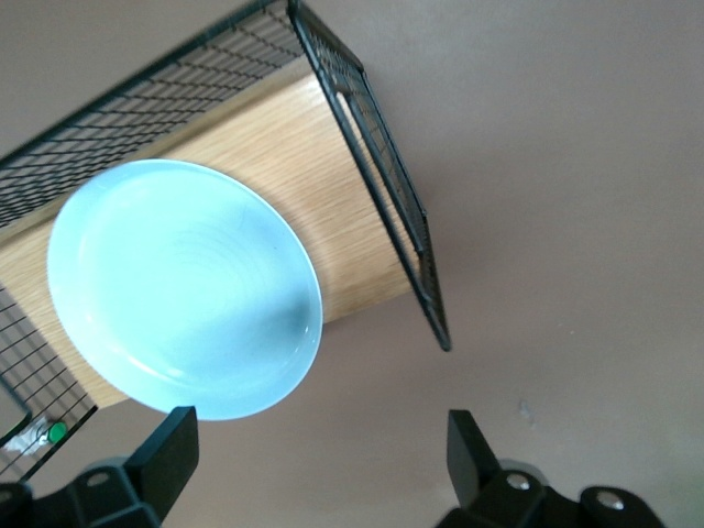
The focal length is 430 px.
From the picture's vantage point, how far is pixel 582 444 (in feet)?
1.636

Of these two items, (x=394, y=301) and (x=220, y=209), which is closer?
(x=220, y=209)

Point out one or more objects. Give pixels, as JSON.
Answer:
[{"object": "wire basket", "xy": [380, 154]}]

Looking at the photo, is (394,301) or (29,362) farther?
(29,362)

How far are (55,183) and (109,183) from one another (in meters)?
0.028

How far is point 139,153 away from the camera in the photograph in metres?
0.266

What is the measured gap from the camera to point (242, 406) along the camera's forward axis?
0.998ft

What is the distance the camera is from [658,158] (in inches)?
14.88

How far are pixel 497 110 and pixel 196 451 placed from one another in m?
0.358

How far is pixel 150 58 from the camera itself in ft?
1.293

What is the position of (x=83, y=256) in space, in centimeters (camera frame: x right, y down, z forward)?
(-18.3, -0.6, 28.5)

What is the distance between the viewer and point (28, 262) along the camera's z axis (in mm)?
298

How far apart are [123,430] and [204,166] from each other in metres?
0.483

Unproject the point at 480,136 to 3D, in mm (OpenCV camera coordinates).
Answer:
(115, -118, 388)

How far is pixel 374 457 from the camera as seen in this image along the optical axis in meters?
0.539

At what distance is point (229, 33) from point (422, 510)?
1.959 ft

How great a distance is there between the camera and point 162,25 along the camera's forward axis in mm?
383

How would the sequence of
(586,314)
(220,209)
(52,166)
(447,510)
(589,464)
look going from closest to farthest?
1. (52,166)
2. (220,209)
3. (586,314)
4. (589,464)
5. (447,510)
